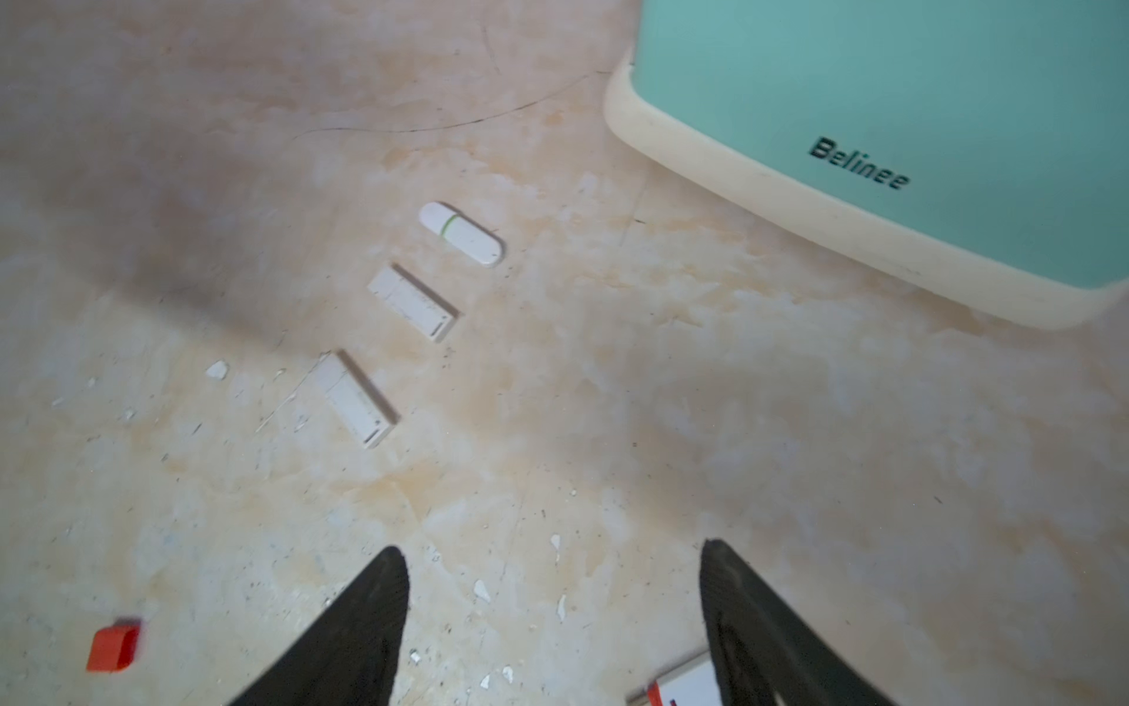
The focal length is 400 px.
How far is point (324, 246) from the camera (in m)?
0.258
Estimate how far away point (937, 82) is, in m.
0.149
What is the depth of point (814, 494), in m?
0.205
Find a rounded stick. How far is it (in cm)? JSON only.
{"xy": [462, 233], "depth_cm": 25.1}
